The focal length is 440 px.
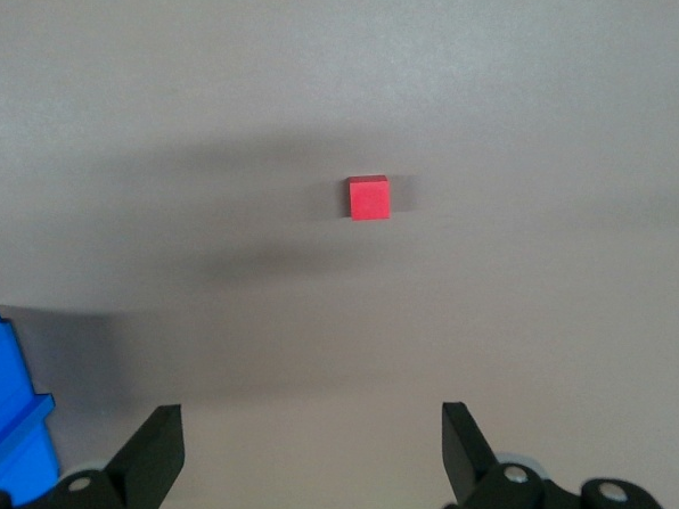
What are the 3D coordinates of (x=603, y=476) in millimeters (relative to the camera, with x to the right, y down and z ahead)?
(330, 278, 547)

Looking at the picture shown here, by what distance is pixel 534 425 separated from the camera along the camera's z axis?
0.521m

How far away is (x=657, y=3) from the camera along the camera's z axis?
375 millimetres

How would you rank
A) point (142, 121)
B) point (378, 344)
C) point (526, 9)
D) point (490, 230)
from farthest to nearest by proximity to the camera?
1. point (378, 344)
2. point (490, 230)
3. point (142, 121)
4. point (526, 9)

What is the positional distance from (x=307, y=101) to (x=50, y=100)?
23.7 centimetres

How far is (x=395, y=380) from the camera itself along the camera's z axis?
50.2 centimetres

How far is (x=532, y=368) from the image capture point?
49.6 centimetres

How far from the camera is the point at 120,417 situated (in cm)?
52.0

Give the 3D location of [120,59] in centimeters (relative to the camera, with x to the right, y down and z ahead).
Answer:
(-19.7, -17.5, 39.3)

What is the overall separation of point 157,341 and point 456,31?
434 mm

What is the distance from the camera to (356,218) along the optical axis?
407mm

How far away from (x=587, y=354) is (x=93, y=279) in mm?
543

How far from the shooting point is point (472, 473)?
11.4cm

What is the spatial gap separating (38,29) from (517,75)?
42.9cm

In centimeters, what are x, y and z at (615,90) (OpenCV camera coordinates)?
(25.4, -15.1, 39.9)

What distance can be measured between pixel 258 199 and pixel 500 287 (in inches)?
10.51

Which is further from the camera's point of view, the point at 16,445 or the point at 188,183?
the point at 16,445

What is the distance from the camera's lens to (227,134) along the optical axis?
1.361 feet

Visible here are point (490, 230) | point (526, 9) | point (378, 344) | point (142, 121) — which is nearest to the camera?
point (526, 9)

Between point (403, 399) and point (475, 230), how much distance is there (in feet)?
0.696

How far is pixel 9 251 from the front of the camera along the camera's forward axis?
453 mm

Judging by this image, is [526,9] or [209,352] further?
[209,352]

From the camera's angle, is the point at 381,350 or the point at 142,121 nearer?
the point at 142,121
